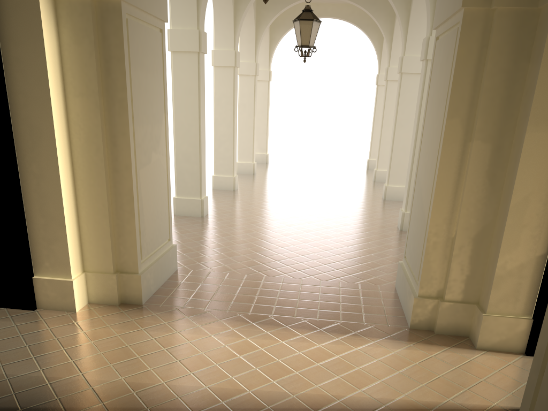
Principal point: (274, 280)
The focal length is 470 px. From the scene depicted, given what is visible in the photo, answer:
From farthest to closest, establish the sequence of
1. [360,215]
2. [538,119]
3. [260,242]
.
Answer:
[360,215], [260,242], [538,119]

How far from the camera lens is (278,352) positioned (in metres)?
5.22

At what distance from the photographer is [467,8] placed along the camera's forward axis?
472 centimetres

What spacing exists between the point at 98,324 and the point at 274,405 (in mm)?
2619

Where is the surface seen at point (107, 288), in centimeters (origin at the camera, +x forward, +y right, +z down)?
(616, -219, 11)

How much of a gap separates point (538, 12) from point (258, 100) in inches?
694

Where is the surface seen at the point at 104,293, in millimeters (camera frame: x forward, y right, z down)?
(6184, -2235, 175)

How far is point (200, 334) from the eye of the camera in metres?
5.54

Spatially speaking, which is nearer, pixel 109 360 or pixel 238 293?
pixel 109 360

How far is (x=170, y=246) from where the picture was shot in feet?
24.2

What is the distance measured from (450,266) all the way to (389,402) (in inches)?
79.1

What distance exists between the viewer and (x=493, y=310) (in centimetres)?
536

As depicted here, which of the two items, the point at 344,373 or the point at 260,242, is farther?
the point at 260,242

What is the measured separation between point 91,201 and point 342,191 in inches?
428

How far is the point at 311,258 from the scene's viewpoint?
849cm

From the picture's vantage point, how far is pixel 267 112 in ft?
69.5

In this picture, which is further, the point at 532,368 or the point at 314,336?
the point at 314,336

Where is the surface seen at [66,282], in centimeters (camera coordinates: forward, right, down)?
(584, -259, 3)

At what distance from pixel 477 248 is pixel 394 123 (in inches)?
363

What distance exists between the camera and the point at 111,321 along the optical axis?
19.0 ft

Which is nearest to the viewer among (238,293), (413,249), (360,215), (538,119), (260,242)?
(538,119)

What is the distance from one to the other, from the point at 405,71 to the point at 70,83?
34.0 ft

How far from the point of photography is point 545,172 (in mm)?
4786
